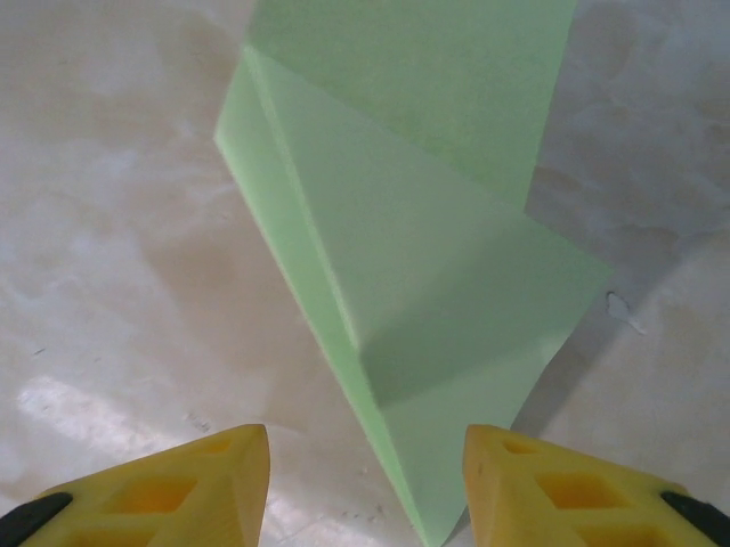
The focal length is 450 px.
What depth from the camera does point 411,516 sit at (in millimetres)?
133

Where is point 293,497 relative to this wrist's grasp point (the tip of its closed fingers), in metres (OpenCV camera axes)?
(-0.022, 0.029, 0.038)

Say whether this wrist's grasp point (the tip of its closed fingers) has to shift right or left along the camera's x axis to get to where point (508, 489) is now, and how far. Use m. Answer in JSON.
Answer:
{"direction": "right", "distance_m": 0.021}

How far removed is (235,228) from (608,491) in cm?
11.2

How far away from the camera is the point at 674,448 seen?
0.14m

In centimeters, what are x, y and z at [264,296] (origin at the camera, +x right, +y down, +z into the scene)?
(-3.0, 0.6, 13.4)

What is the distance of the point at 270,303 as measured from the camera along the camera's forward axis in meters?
0.13

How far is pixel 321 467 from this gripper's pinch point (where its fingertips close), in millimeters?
46

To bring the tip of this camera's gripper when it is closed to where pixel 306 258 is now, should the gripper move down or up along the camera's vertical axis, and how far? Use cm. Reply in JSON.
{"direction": "up", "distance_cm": 4.1}

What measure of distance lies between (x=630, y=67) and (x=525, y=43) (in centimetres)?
3.7

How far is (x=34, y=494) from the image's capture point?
0.13 metres

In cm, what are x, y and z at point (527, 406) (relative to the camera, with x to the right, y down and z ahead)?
(5.0, 3.9, 13.7)

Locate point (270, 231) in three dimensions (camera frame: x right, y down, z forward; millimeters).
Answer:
(-28, -14, 135)

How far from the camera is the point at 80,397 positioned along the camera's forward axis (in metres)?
0.13

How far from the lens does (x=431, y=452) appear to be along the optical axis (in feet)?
0.43

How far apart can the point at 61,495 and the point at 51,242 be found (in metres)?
0.09

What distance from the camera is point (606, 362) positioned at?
0.14m

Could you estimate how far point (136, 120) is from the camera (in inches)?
5.31

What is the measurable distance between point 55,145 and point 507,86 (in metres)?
0.14

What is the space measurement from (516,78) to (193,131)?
10.0 centimetres

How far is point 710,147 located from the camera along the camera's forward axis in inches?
5.70

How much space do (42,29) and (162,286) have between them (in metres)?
0.09
